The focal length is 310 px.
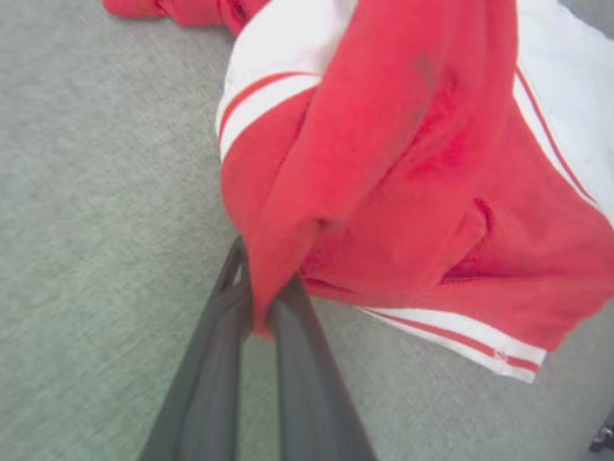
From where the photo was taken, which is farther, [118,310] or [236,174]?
[118,310]

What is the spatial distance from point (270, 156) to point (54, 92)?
10.6 cm

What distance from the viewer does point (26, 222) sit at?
10.2cm

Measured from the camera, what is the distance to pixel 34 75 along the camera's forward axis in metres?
0.112

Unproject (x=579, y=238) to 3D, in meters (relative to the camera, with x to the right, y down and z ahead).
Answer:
(0.113, 0.003, 0.138)

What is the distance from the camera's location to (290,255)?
0.074 meters

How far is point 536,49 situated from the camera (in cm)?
16.8

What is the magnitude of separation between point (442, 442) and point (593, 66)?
21.5 cm

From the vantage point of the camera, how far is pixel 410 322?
0.123 m

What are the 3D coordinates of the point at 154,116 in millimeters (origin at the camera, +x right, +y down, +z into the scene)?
(-62, -47, 120)

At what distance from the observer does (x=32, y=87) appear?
0.365 feet

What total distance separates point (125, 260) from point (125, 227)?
0.012 metres

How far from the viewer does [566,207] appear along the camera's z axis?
0.472ft

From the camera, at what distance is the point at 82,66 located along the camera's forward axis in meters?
0.117

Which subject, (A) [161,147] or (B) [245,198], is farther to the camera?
(A) [161,147]

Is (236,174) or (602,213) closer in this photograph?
(236,174)

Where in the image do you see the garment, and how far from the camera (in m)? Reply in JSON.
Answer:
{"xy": [409, 192], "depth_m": 0.096}

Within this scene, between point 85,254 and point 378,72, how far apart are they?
0.365 ft
